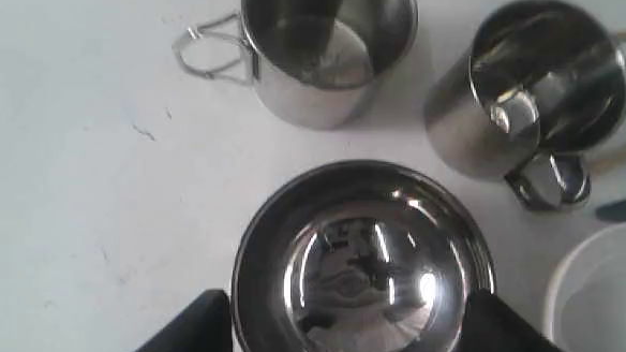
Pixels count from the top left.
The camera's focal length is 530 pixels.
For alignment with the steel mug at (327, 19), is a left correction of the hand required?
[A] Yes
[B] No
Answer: A
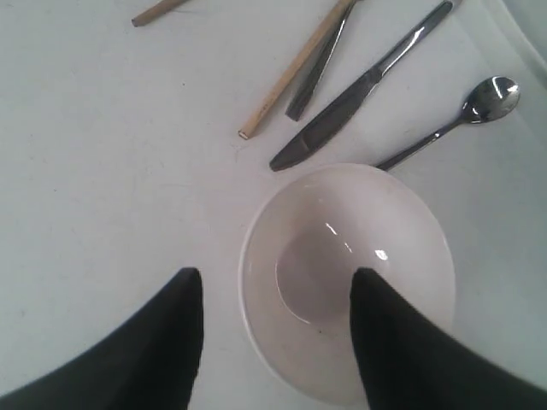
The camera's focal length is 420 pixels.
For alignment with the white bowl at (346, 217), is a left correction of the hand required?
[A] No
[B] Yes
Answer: A
